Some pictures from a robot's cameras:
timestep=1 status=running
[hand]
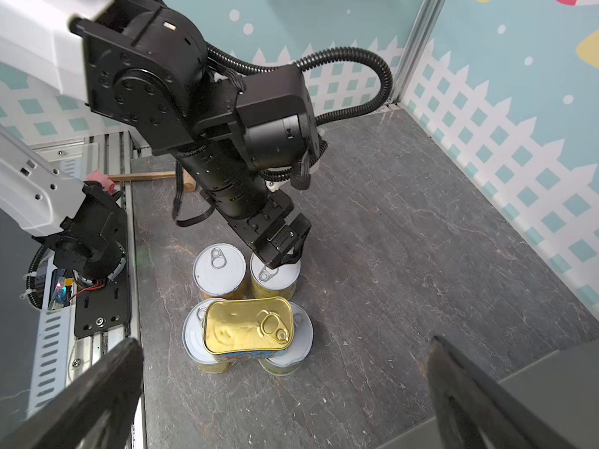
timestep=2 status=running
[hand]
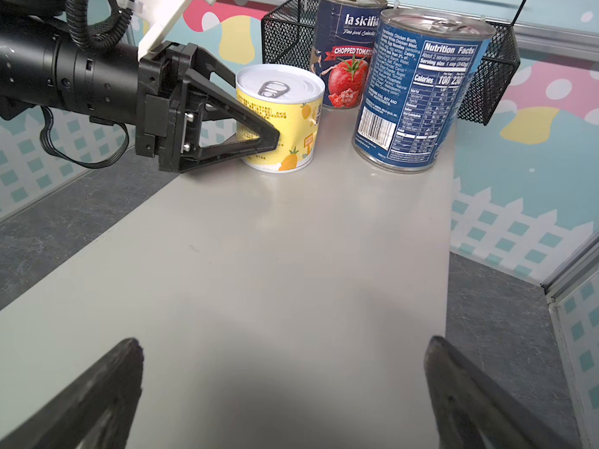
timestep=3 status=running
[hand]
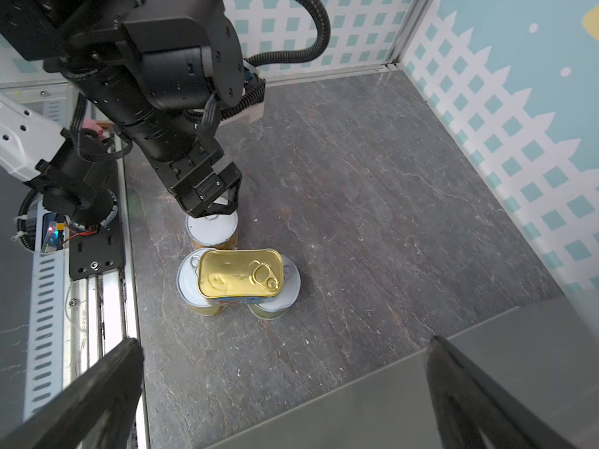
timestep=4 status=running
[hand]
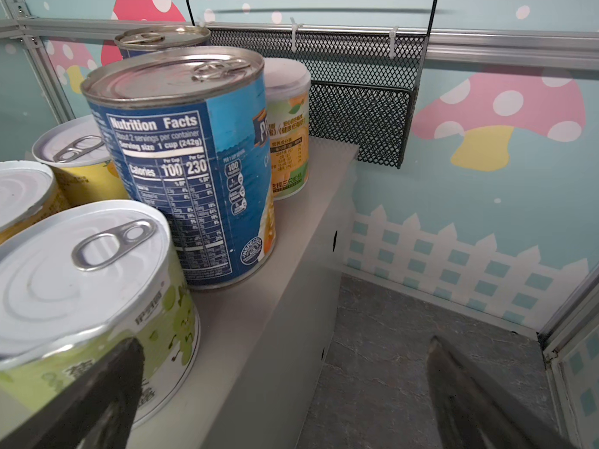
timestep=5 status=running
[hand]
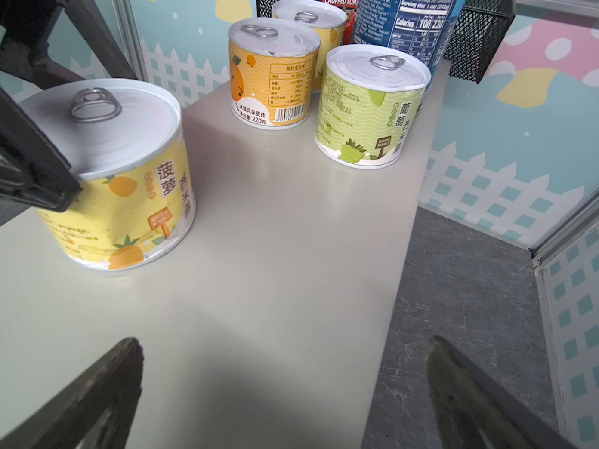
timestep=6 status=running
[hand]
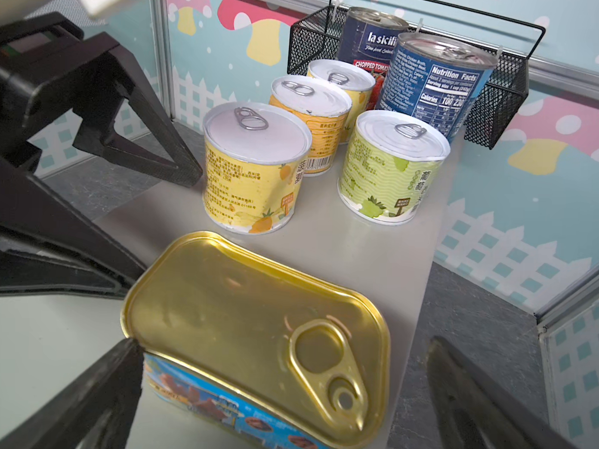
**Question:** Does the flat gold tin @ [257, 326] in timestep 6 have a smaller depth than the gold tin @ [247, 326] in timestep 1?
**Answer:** yes

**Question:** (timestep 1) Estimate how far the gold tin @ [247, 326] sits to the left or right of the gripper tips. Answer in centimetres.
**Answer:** 3.8 cm to the left

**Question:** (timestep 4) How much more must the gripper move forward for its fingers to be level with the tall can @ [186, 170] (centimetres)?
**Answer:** approx. 5.6 cm

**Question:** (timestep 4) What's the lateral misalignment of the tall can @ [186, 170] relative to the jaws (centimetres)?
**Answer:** 4.1 cm to the left

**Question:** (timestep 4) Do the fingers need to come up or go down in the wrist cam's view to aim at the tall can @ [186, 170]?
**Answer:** up

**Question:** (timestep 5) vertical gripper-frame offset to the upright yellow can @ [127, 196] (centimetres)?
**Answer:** 3.1 cm up

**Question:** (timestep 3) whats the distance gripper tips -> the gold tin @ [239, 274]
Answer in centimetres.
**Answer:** approx. 25.9 cm

